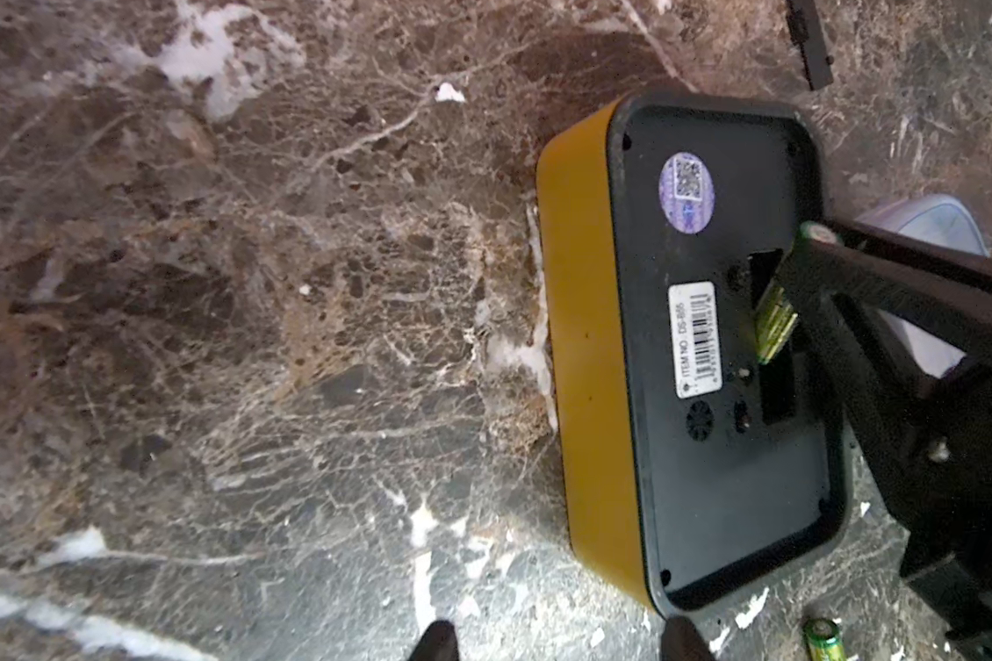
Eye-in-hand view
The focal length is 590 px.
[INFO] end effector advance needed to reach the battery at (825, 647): 0.103 metres
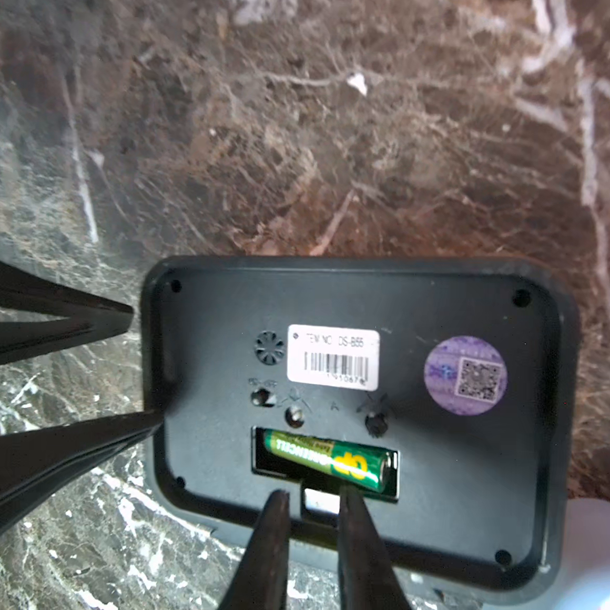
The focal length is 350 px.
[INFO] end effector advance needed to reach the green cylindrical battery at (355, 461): 0.018 metres
